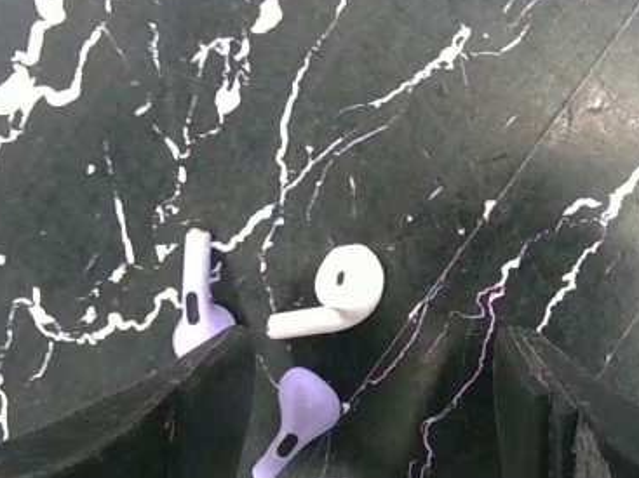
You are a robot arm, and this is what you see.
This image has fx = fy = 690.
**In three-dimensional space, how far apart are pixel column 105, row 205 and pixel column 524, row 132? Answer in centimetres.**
10.9 cm

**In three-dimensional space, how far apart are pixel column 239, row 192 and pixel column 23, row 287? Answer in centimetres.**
7.1 cm

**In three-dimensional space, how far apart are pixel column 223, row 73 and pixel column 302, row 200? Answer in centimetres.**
3.7 cm

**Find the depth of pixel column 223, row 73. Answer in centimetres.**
17.2 cm

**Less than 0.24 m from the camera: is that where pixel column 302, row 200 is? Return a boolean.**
true

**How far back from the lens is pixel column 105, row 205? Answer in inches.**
7.4 in

